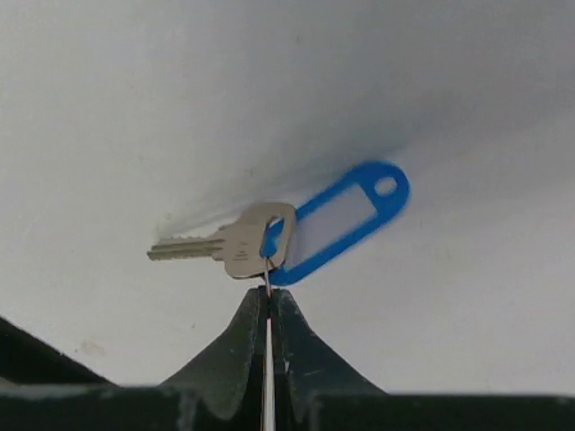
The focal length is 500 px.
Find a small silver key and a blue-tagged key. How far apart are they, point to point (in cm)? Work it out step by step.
Small silver key: at (235, 245), depth ≈ 15.1 cm
Blue-tagged key: at (369, 195), depth ≈ 14.8 cm
Difference across the image ≈ 4.2 cm
Depth difference = 15.1 - 14.8 = 0.3 cm
Distance = sqrt(difference across the image^2 + depth difference^2) = sqrt(4.2^2 + 0.3^2) = 4.2 cm
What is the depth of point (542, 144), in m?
0.136
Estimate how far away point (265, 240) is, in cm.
14.8
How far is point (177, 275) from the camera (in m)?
0.186
